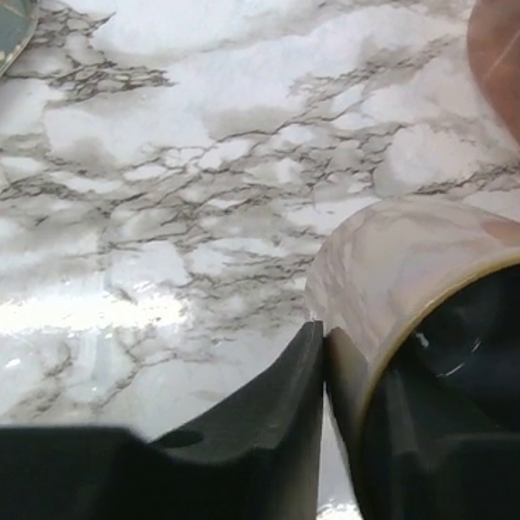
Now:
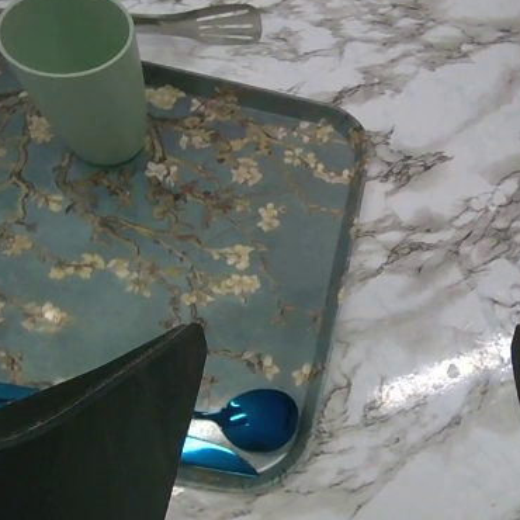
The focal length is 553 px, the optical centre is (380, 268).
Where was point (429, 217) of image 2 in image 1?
[93, 154]
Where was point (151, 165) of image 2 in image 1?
out of view
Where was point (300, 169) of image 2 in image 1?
out of view
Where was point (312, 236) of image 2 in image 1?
out of view
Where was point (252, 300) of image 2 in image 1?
out of view
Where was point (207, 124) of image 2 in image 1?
out of view
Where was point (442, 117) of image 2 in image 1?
[191, 23]
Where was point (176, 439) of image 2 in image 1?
on the gripper
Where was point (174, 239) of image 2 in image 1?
out of view
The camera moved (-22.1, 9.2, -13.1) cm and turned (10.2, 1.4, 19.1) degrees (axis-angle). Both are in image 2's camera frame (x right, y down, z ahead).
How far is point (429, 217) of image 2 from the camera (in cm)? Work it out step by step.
Match in image 1: (93, 154)
Lens distortion: small
Without the rotation = (93, 154) rotated by (-10.2, -1.4, -19.1) degrees = (72, 354)
Parallax in x = 72 - 429 = -357 px
Pixels from centre = 72 - 380 = -308 px
Depth = (focal length * move right - pixels from centre * move ahead) / parallax = (553 * (-22.1) - (-308) * (-13.1)) / (-357) = (-12221.3 - 4034.8) / (-357) = -16256.1 / (-357) = 45.5 cm
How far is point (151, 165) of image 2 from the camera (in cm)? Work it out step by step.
Match in image 1: out of view, so can't triangulate
Depth by eye ≈ 42.4 cm
